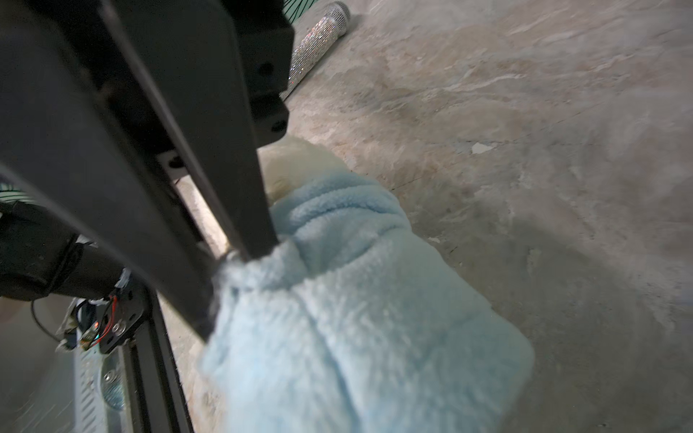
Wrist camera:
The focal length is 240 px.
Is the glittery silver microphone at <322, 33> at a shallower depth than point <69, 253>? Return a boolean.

false

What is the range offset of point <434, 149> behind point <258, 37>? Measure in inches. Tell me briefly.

It's 8.3 in deeper.

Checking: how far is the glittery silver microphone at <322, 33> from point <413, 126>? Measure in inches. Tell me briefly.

They're about 10.6 in apart.

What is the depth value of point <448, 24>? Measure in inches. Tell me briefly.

Roughly 15.1 in from the viewpoint.

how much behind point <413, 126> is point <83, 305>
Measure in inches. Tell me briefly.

Around 1.9 in, I think.

